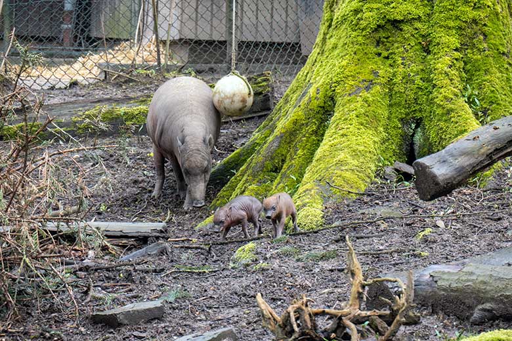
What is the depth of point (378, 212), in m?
12.49
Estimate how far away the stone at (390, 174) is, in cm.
1381.2
